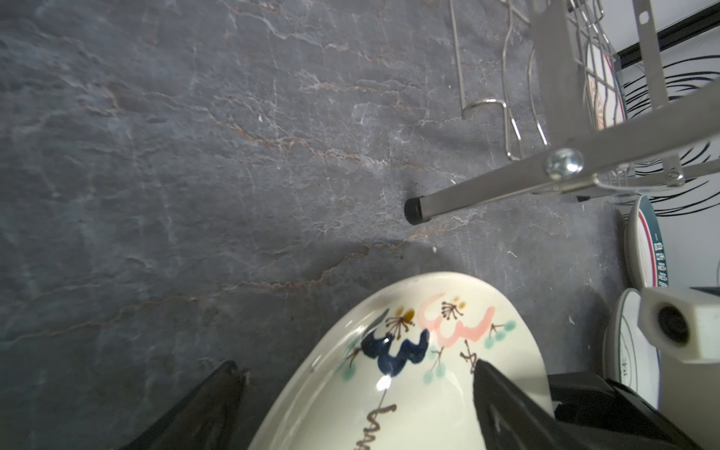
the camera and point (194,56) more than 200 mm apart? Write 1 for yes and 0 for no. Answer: 0
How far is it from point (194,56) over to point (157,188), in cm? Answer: Approx. 5.3 cm
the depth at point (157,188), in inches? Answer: Approx. 3.6 in
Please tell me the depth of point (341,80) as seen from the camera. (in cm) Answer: Approx. 14.1 cm
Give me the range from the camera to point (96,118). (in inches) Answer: Approx. 3.3 in
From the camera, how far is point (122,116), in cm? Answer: Approx. 8.8 cm
